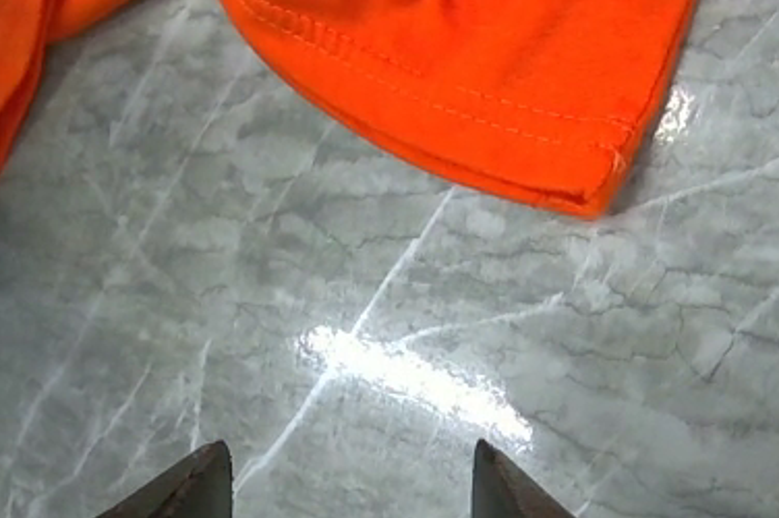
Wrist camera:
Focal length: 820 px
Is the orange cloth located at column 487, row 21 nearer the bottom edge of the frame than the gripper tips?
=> no
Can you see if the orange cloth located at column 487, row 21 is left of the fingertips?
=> no
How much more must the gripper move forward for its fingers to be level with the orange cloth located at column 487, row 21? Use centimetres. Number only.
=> 10.5
